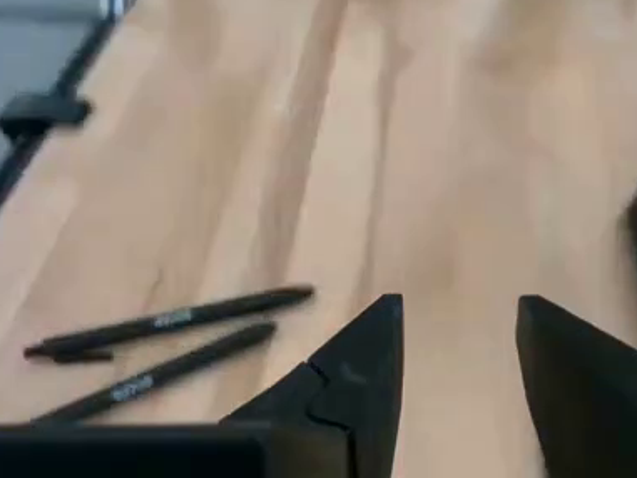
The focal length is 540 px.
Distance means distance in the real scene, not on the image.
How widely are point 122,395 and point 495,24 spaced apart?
14.22 inches

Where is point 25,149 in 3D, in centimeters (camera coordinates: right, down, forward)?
(-18.8, -5.9, 38.2)

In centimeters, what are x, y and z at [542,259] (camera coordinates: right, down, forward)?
(12.6, 1.2, 28.7)

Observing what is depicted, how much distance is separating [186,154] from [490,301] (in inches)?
8.40

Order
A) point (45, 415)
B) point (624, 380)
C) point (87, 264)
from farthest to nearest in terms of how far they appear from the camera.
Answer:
point (87, 264) → point (45, 415) → point (624, 380)

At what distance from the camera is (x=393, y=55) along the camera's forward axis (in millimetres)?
395

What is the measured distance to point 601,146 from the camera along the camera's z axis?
325 mm

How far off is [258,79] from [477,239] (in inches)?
7.92

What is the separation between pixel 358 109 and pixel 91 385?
0.227 metres

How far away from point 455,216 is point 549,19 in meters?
0.215

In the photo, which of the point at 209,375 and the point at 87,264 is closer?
the point at 209,375

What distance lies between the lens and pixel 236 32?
43.0 centimetres

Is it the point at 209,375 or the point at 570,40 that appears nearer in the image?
the point at 209,375

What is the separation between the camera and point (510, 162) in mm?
326

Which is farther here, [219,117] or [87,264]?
[219,117]

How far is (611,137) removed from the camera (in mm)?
328

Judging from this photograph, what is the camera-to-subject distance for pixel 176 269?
12.33 inches

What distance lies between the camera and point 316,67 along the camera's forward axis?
0.396 m

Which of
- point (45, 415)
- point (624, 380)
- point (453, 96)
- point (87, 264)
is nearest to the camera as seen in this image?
point (624, 380)

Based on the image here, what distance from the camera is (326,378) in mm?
70

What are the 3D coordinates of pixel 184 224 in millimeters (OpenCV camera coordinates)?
(-76, -9, 330)

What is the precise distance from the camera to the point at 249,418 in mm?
62
